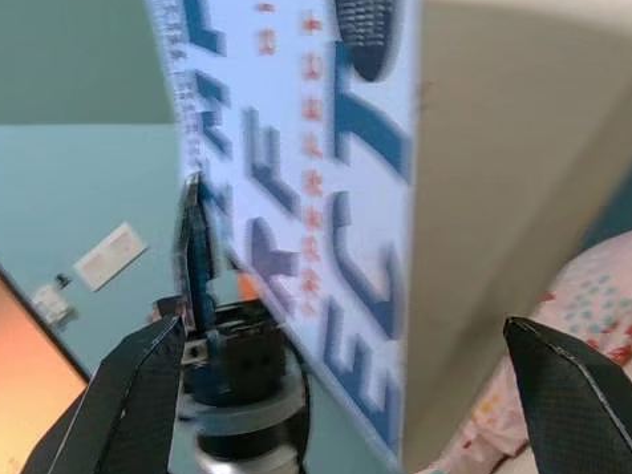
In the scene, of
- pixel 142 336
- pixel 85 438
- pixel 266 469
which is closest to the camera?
pixel 85 438

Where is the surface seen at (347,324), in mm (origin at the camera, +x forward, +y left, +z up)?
(112, -7, -18)

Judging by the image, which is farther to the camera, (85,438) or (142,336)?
(142,336)

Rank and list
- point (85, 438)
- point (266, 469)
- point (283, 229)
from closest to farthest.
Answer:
1. point (85, 438)
2. point (283, 229)
3. point (266, 469)

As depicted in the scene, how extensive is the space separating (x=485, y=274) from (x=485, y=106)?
0.093ft

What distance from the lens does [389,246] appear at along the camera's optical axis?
92 millimetres

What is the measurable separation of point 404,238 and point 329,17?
0.125 feet

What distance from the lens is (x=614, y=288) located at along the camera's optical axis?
2.728ft

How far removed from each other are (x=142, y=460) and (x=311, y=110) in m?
0.069

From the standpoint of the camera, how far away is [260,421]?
0.244m

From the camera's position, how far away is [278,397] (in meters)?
0.249

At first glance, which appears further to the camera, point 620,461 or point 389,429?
point 389,429

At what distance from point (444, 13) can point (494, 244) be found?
0.125ft

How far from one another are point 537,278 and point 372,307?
33 mm

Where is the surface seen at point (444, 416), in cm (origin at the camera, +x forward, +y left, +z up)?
(10.9, -2.6, -3.7)

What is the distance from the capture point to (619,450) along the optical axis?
0.073 m

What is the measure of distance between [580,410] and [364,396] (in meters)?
0.041

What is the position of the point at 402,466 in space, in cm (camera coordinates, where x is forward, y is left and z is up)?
(11.2, -1.8, -4.9)

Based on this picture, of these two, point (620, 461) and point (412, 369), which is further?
point (412, 369)

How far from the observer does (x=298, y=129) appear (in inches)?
4.44

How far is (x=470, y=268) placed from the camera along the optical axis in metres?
0.094

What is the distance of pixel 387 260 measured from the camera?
0.093 m

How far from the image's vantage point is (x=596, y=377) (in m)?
0.083
